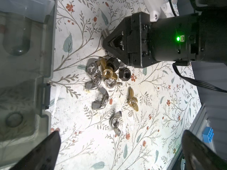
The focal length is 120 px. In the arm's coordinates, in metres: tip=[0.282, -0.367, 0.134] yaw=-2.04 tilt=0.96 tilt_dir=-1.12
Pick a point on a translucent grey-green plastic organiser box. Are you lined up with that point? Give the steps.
Translucent grey-green plastic organiser box: at (3, 64)
Going straight down, the gripper lands at: (67, 120)
Offset right in the image ≈ -0.080 m
Offset up in the image ≈ 0.066 m
Image right, in the arm's axes = (cos(yaw), sin(yaw)) = (cos(-2.04), sin(-2.04)) = (-0.452, -0.892)
Image up, in the arm's axes = (-sin(yaw), cos(yaw)) = (0.892, -0.452)
Move = offset right × image right + offset up × image up = -0.080 × (-0.452, -0.892) + 0.066 × (0.892, -0.452) = (0.095, 0.042) m
Goal = tip + move = (0.282, -0.367) + (0.095, 0.042) = (0.377, -0.325) m
Distance to move = √(0.095² + 0.042²) = 0.104 m
Lined up (within 0.02 m)? 0.104 ≥ 0.02, so no
